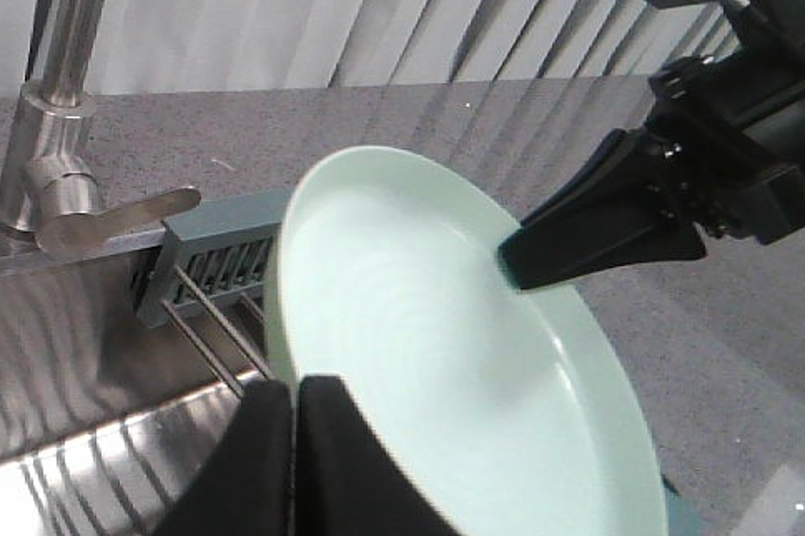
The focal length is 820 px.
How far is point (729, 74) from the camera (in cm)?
30.9
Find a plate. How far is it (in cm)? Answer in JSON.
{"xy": [493, 387], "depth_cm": 30.4}
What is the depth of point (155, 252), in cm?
58.4
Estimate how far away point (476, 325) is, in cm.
31.8
